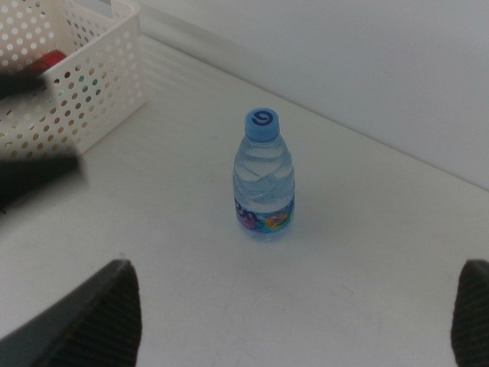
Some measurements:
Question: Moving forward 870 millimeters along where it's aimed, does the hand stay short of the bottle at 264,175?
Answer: No.

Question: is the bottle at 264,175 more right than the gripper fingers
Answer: No.

